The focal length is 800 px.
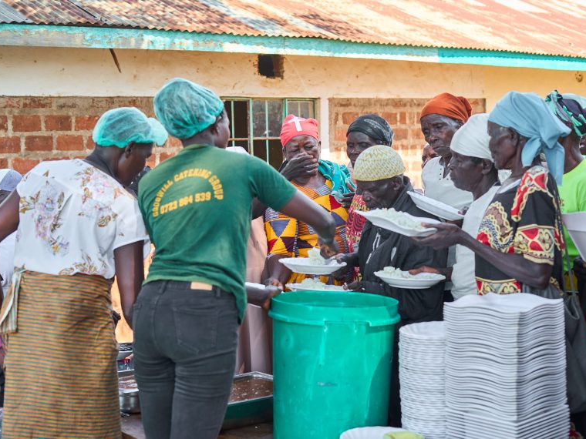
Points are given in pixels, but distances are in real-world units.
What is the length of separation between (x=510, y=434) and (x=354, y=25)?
6671 mm

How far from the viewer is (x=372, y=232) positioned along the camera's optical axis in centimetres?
435

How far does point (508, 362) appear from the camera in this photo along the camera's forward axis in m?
3.13

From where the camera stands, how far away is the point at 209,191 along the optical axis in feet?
9.94

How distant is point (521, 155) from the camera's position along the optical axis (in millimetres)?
3417

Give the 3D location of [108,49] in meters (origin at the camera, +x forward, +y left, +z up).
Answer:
(7.52, 1.72, 1.59)

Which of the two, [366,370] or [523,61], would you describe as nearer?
[366,370]

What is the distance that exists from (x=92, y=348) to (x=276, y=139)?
18.0 ft

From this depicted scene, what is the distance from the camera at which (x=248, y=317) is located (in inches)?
197

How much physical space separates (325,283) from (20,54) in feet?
12.7

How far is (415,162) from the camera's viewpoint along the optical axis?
10.0 metres

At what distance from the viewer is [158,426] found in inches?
127

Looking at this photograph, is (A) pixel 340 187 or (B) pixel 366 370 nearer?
(B) pixel 366 370

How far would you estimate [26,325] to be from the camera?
3.55m

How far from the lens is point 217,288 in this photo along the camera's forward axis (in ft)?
10.0

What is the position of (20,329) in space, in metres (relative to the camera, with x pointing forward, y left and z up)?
(3.56, 1.20, -0.48)

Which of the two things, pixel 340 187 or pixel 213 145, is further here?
pixel 340 187

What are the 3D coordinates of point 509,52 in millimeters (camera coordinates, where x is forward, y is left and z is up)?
(9611, -2590, 1999)

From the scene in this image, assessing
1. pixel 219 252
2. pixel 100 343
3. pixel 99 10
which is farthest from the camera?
pixel 99 10

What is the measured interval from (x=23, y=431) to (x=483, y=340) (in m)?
2.01

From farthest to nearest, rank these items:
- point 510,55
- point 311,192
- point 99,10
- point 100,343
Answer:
1. point 510,55
2. point 99,10
3. point 311,192
4. point 100,343

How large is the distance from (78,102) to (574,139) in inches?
185

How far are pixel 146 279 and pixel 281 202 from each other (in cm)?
62
